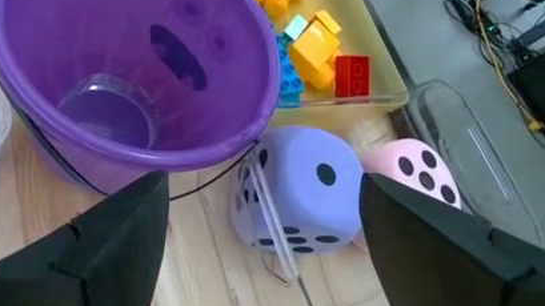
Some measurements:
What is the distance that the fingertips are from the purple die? 0.212 m.
